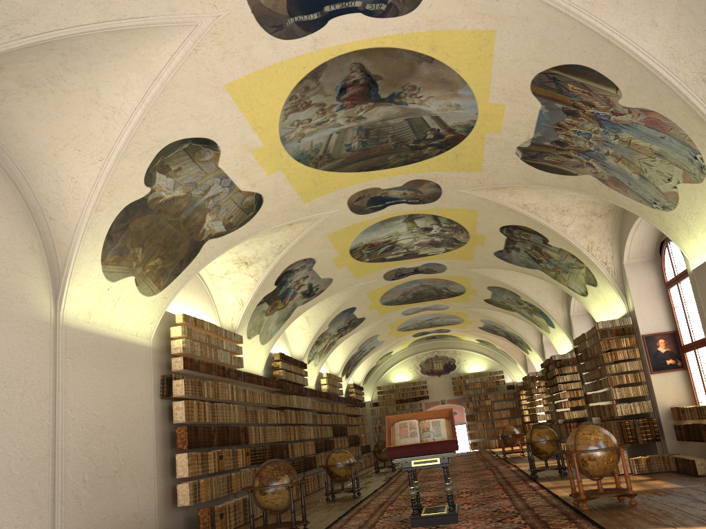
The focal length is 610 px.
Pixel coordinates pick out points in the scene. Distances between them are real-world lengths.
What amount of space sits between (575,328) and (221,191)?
16306mm

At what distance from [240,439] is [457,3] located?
1184 cm

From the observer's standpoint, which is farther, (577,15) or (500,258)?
(500,258)

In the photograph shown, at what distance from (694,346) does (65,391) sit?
13.5 m

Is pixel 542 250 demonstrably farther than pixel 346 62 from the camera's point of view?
Yes

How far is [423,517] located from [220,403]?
7500 millimetres

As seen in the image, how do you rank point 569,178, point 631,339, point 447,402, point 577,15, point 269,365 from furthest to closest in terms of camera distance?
point 447,402, point 269,365, point 631,339, point 569,178, point 577,15

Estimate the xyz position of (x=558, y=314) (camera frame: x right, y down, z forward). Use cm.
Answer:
(800, 147, 2384)

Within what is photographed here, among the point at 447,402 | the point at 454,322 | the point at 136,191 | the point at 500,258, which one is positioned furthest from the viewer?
the point at 447,402

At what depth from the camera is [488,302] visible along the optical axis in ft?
91.6

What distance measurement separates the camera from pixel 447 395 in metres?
41.1

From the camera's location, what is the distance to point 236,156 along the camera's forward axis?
11.5 meters

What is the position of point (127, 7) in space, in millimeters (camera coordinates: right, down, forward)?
(-2774, -3314, 7509)

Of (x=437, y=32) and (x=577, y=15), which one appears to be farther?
(x=437, y=32)

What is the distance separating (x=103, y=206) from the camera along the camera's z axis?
10125 millimetres

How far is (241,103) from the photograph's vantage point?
401 inches

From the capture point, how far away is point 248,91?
9963 mm

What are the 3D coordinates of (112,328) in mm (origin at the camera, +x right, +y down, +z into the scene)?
(-4604, 998, 11680)

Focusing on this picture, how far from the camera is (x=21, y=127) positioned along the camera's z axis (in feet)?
29.6

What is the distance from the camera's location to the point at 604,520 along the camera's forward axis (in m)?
9.28

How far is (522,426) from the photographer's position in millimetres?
39779

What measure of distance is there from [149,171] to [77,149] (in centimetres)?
125

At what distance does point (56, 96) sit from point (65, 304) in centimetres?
345
